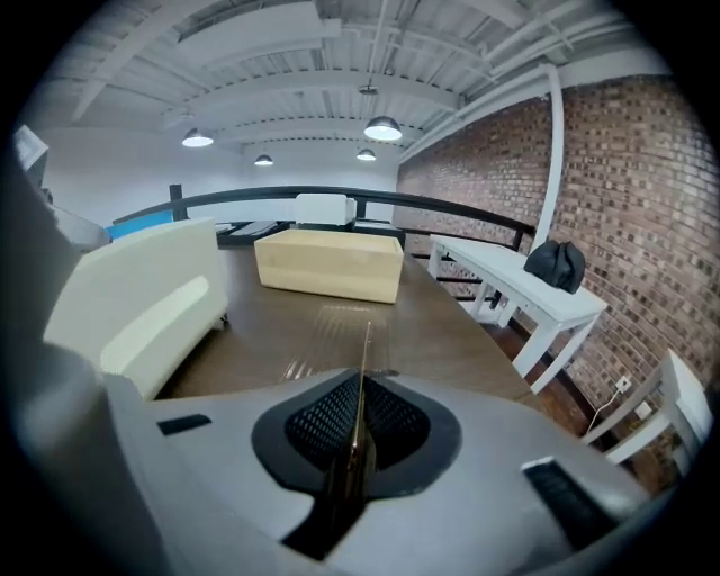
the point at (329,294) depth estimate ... 28.6 centimeters
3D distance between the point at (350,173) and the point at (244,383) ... 668.1 centimeters
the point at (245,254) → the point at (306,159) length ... 647.5 centimeters
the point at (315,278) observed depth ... 27.6 centimeters
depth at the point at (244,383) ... 13.4 centimeters
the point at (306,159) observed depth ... 497.6 centimeters
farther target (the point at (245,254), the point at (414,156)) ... The point at (414,156)
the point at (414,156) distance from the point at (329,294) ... 563.7 centimeters
